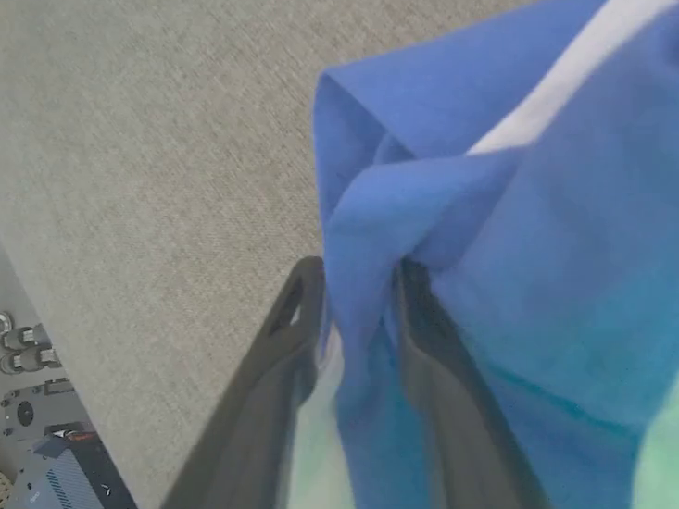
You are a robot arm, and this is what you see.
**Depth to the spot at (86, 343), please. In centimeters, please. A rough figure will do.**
18

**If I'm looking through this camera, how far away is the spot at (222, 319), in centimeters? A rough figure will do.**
15

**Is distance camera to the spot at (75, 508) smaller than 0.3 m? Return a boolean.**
False

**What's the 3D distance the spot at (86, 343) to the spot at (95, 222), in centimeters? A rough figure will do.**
5

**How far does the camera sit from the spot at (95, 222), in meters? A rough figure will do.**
0.17

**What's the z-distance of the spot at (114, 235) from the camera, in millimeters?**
170

